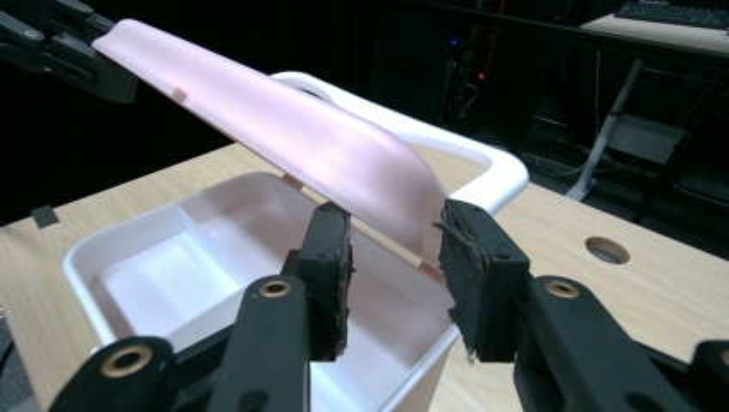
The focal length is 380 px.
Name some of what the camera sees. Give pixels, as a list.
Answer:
- lid [293, 129]

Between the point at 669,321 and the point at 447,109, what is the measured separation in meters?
1.66

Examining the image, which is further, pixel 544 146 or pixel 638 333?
pixel 544 146

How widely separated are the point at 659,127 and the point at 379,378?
166.4 centimetres

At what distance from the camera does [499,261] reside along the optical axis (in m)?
0.07

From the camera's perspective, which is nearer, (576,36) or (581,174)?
(576,36)

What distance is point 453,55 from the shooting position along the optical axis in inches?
73.20

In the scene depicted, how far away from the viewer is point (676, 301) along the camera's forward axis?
39.6cm

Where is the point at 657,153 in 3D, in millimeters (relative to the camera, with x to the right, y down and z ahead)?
(1115, -197, 1407)

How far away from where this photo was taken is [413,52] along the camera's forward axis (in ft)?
5.16

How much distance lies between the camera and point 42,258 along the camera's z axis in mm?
405

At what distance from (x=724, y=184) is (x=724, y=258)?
59.0cm

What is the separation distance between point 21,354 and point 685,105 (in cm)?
192.3

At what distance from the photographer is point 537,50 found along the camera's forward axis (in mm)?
1496

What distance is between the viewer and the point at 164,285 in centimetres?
25.2

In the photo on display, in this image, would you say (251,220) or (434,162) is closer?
(251,220)

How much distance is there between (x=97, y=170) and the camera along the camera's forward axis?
105.7 cm

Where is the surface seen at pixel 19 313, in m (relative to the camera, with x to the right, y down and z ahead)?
(-0.321, 0.101, 0.347)
